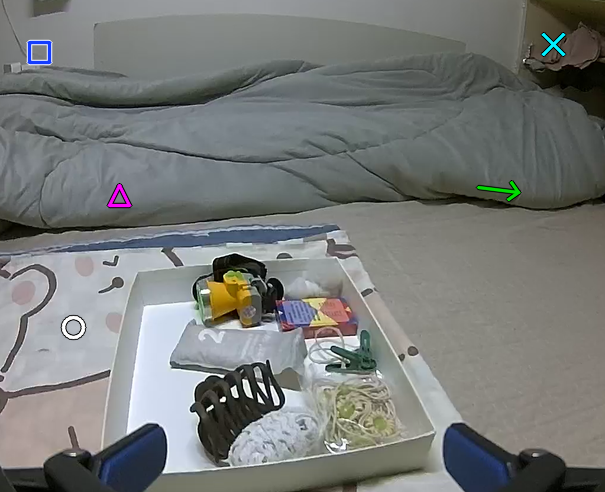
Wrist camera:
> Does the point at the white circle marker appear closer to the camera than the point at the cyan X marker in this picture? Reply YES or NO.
YES
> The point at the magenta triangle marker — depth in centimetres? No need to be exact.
78 centimetres.
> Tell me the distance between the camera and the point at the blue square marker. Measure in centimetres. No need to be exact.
Roughly 109 centimetres.
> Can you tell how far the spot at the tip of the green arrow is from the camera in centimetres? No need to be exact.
Roughly 94 centimetres.
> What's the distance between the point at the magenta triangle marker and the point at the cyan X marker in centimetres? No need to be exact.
That's roughly 153 centimetres.
